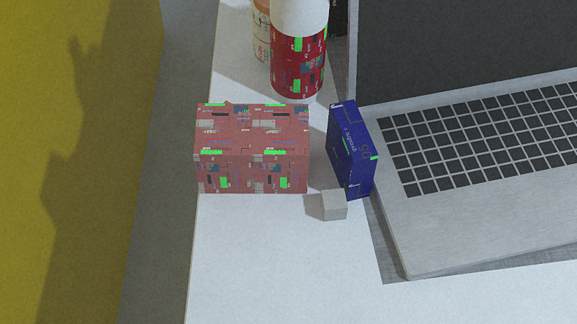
The box seen at (252, 148) from the cube seen at (333, 204), distance? Tell me briefly.
Answer:
~4.2 inches
the depth at the box seen at (252, 148)? Tell me briefly.
Answer:
The camera is 27.5 inches from the box seen at (252, 148).
I'd like to know how much farther the spot at (330, 100) is than the cube seen at (333, 204) from where the camera is. Tell me briefly.
Answer:
Just about 4.4 inches.
the camera and the laptop seen at (478, 117) less than 58 inches apart?
Answer:
Yep.
Looking at this photo, is the spot at (263, 58) or the spot at (571, 282) farther from where the picture was taken? Tell me briefly.
Answer:
The farther one is the spot at (263, 58).
What's the camera's distance to the spot at (473, 165)? Tell me briefly.
Answer:
Roughly 30.3 inches from the viewpoint.
Depth of the spot at (337, 179) from the viewer? Tell me briefly.
Answer:
Estimated at 30.2 inches.
